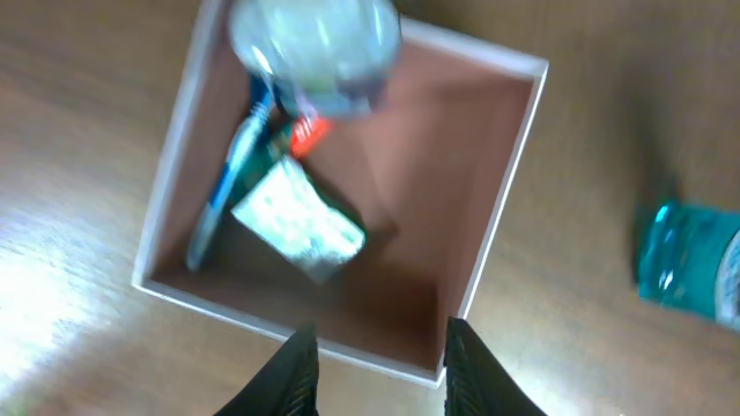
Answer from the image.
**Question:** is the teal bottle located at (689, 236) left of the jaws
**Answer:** No.

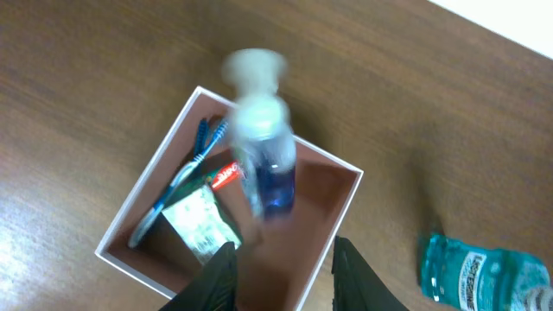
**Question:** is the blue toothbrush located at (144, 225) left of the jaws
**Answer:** Yes.

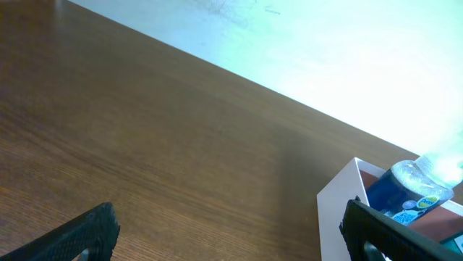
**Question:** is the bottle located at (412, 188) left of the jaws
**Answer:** No.

